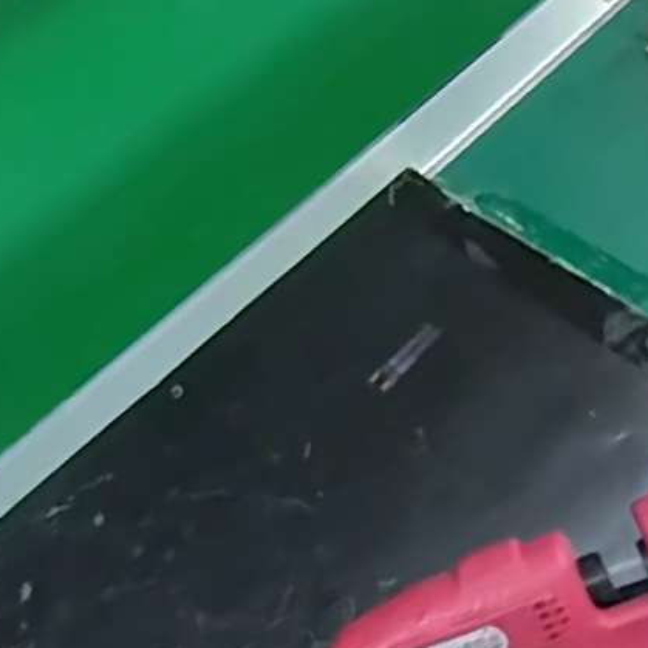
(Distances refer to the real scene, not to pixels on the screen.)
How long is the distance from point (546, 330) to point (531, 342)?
13 mm

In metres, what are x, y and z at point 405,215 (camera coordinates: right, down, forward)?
(0.048, -0.064, 0.556)

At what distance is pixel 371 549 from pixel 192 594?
8.3cm

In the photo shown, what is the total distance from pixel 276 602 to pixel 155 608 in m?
0.05

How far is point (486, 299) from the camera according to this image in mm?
516

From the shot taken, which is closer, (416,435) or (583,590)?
(583,590)

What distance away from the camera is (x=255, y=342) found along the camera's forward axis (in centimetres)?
50.6

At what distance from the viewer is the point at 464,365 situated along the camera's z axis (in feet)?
1.61

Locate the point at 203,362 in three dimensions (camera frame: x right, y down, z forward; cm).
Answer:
(-6.4, 2.0, 50.4)

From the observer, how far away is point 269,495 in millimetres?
456

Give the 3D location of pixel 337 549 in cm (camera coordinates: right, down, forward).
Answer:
(0.6, 10.3, 44.2)

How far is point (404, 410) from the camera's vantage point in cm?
47.7

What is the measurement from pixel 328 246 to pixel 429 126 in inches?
4.55

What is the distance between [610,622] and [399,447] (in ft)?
0.50

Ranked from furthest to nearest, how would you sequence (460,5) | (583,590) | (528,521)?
1. (460,5)
2. (528,521)
3. (583,590)

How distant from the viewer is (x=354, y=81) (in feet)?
3.64

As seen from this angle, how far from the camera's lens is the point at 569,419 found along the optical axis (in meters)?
0.47

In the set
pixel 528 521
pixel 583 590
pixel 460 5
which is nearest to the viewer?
pixel 583 590

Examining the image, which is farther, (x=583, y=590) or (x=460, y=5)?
(x=460, y=5)

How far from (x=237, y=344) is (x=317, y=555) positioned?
12.4cm

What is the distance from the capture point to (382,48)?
3.533 feet

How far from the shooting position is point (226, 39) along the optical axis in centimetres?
111.8
